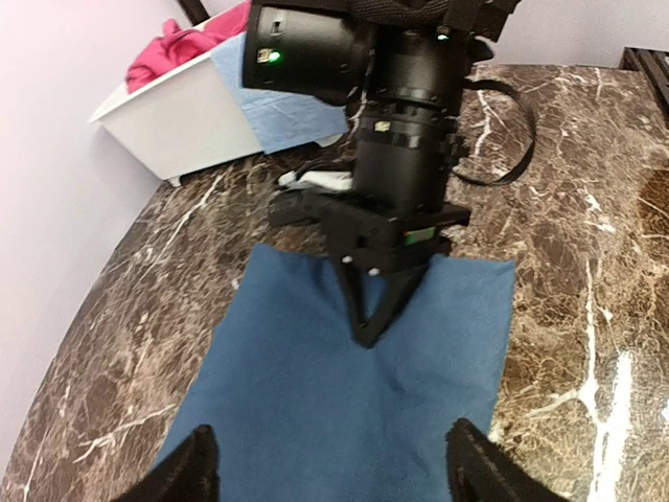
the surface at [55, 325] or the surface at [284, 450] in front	The surface at [284, 450]
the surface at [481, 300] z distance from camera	7 inches
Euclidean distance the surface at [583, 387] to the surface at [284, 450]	8 inches
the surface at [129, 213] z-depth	21 inches
